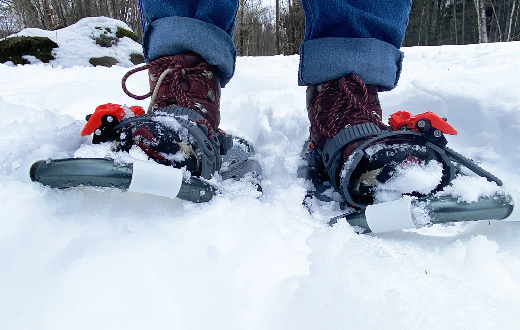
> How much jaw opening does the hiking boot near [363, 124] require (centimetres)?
For the hiking boot near [363, 124], the width is 10.3 centimetres.
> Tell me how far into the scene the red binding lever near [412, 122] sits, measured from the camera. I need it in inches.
The distance from the camera to the red binding lever near [412, 122] is 18.4 inches.
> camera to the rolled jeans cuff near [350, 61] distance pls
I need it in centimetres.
From the viewpoint of this photo, the rolled jeans cuff near [350, 61] is 57.9 centimetres away.
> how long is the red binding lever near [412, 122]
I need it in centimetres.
Measured along its longest side, the red binding lever near [412, 122] is about 8.5 centimetres.
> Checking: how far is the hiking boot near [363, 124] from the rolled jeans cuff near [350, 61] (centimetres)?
The straight-line distance between the hiking boot near [363, 124] and the rolled jeans cuff near [350, 61] is 12.3 centimetres.
